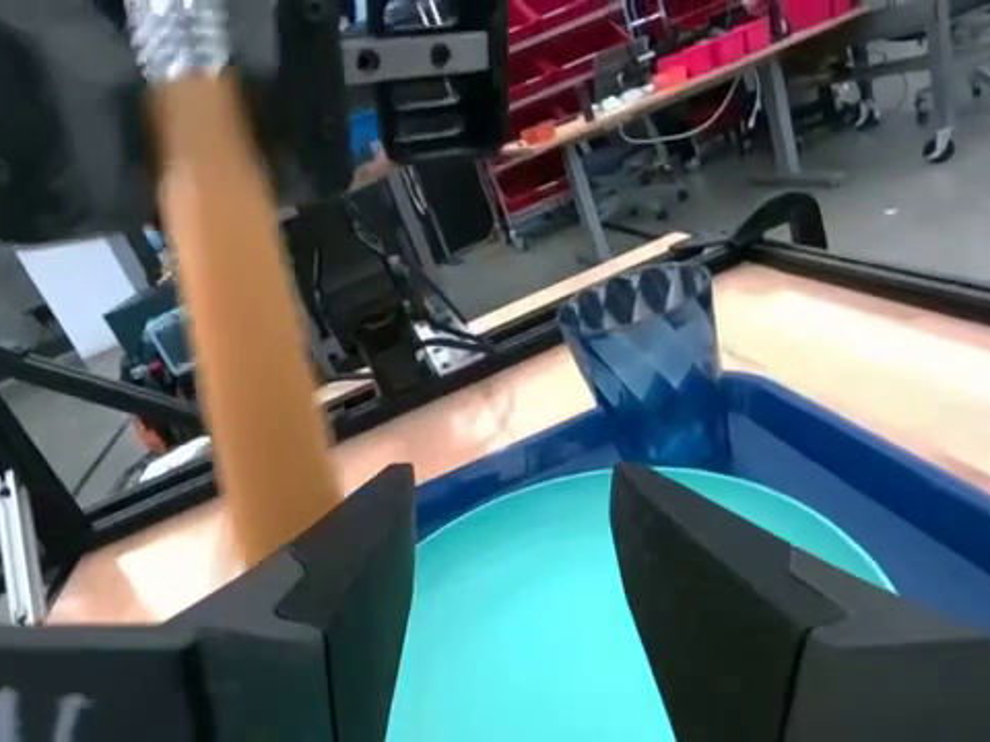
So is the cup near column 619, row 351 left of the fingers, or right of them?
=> right
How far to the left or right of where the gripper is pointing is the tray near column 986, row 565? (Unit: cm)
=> right 21
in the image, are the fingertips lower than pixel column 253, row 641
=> no
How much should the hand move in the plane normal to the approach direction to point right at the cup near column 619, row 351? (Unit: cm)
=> right 8 / down 6
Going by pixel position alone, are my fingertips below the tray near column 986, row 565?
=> no
